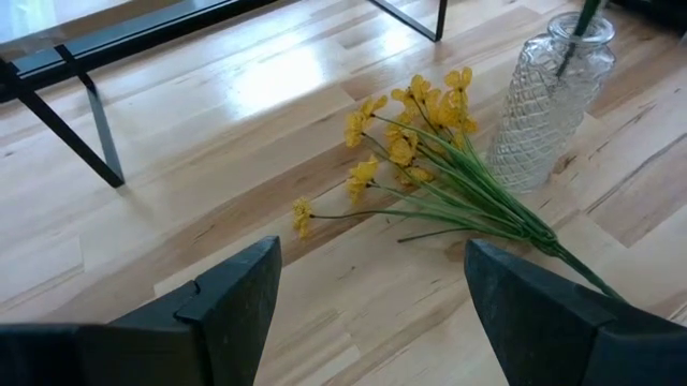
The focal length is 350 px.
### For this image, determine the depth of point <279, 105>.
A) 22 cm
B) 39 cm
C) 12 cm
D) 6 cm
B)

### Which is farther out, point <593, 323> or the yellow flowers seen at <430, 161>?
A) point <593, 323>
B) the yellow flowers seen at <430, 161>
B)

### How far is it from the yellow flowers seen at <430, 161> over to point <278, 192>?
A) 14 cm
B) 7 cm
A)

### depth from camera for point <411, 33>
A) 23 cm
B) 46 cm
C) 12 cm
B)

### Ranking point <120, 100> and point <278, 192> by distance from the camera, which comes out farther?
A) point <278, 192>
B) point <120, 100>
B)

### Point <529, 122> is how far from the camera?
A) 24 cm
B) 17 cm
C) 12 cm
A)

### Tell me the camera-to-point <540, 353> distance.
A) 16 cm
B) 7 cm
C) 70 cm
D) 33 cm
B)

